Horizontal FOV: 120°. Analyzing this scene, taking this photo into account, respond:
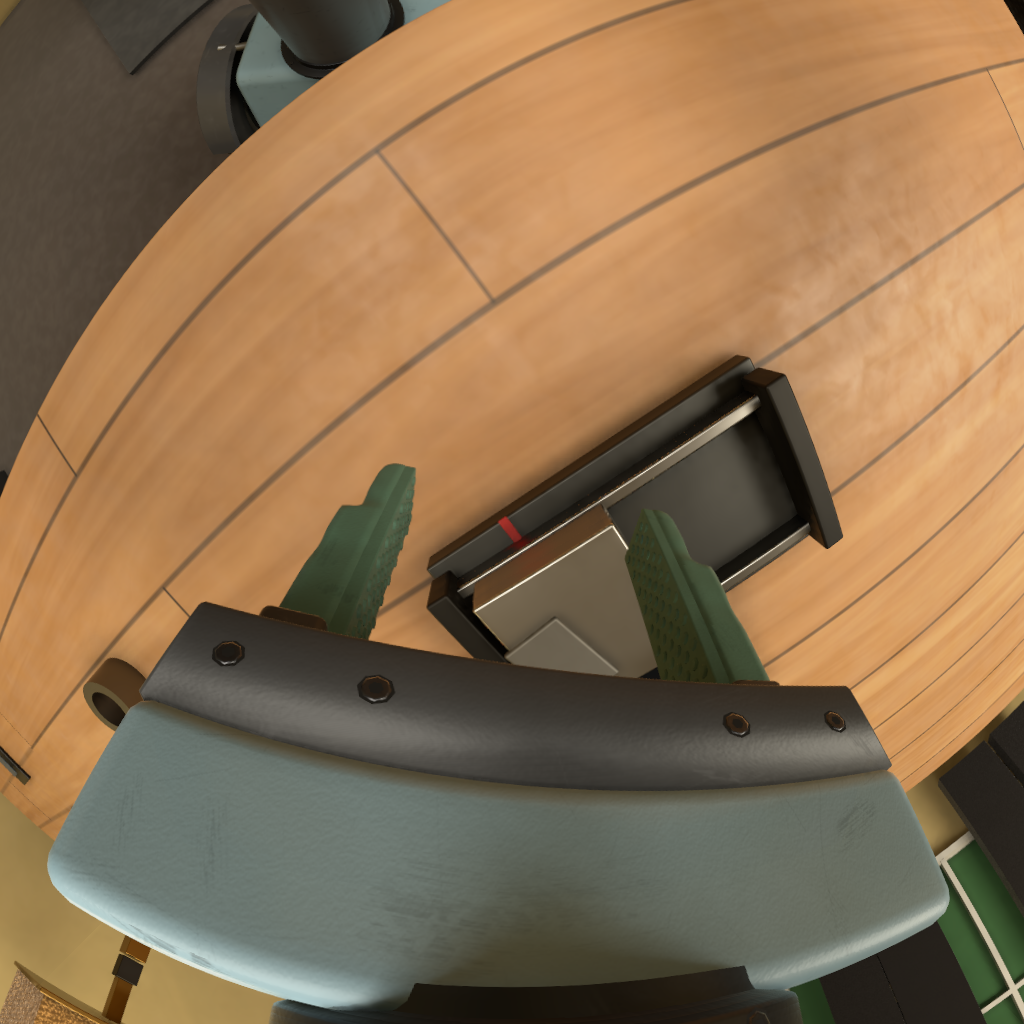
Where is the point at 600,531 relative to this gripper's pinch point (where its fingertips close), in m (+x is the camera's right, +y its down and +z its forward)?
(0.041, 0.009, 0.094)

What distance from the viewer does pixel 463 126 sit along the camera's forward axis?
8.56 inches

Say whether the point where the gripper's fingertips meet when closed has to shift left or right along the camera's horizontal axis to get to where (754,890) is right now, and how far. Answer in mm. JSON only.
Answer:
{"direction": "right", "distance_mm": 22}

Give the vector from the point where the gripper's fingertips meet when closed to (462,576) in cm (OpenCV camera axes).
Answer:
(-3.5, 3.9, 14.9)

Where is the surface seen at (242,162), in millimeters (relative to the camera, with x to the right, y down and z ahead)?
(-166, -215, 214)

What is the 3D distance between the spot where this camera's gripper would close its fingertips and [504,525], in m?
0.138

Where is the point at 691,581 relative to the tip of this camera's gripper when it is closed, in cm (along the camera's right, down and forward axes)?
(4.1, 1.6, -3.7)

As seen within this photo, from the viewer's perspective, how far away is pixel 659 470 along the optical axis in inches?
10.48

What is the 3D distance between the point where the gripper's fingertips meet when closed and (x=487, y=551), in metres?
0.150

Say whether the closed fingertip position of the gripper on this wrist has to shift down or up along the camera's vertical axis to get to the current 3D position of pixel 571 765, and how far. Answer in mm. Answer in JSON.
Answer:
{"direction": "down", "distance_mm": 29}

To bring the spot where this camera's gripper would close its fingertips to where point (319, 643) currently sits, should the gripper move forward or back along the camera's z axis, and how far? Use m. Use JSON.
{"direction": "back", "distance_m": 0.092}

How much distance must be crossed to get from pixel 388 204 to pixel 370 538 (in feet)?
0.736

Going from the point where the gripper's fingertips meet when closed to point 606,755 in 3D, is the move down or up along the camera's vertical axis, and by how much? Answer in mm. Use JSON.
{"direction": "down", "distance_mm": 29}

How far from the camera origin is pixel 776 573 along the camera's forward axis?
1.106 feet

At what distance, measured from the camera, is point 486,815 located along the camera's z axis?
0.044 m

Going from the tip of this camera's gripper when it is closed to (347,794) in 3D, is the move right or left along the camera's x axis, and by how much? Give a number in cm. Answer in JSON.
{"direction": "left", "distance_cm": 2.1}

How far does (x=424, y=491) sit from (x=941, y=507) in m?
0.446

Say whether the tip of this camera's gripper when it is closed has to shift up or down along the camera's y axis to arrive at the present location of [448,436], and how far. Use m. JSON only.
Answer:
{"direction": "up", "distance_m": 0.046}

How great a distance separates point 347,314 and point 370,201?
0.227ft

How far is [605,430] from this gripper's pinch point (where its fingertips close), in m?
0.157
